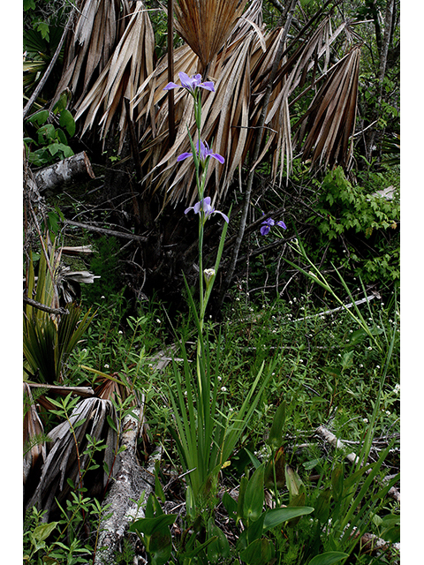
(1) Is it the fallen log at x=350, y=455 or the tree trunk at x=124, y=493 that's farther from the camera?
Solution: fallen log
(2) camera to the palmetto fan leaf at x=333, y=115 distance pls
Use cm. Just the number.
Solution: 222
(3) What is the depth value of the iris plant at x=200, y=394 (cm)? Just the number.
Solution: 119
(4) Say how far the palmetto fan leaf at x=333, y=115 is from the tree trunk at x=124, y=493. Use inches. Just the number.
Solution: 73
